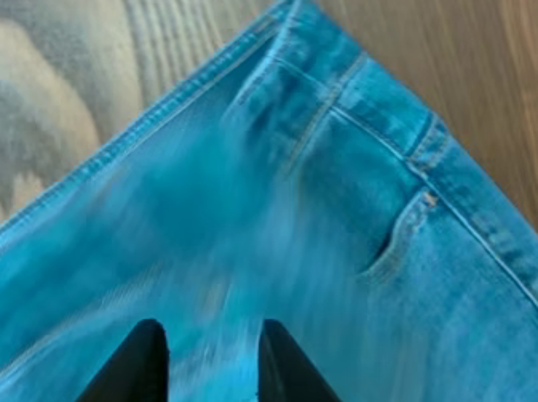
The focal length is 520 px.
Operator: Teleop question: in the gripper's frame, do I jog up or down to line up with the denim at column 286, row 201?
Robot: down
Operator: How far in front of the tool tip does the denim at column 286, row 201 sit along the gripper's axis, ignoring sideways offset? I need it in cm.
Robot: 13.5 centimetres
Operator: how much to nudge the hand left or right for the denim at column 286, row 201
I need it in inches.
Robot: 1.3 inches right
